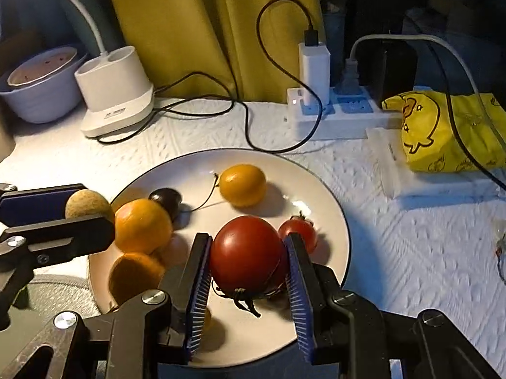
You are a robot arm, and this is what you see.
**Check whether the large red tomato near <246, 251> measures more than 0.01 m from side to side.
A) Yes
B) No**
A) Yes

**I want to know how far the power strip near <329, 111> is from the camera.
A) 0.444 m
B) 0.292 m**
B) 0.292 m

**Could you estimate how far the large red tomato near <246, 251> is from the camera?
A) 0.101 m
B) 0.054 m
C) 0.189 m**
A) 0.101 m

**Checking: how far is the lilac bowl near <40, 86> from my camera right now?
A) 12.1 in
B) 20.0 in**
A) 12.1 in

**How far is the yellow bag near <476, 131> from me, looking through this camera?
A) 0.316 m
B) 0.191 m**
B) 0.191 m

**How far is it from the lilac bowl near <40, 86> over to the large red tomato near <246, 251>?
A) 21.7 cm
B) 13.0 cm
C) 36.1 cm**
C) 36.1 cm

